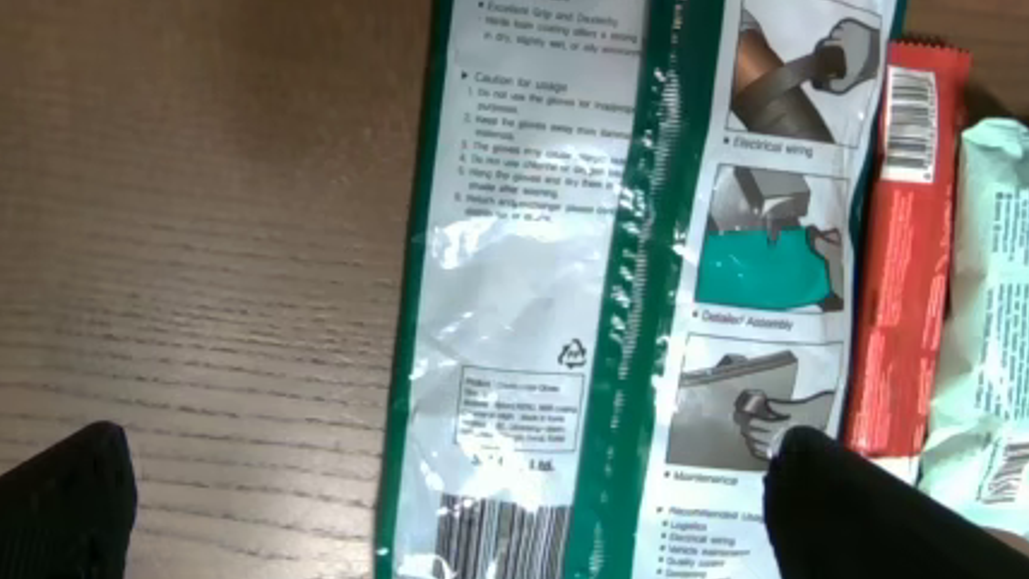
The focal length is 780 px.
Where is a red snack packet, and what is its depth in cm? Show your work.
Position in the image: (917, 121)
Edge pixels: (866, 255), (947, 265)
Size in the image = √((947 − 866)² + (265 − 255)²) = 82 px
True size ≈ 2.3 cm
Depth = focal length × true size ÷ size in the image = 780 × 2.3 ÷ 82 = 21.9 cm
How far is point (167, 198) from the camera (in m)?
0.21
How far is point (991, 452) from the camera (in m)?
0.23
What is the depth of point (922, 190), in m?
0.22
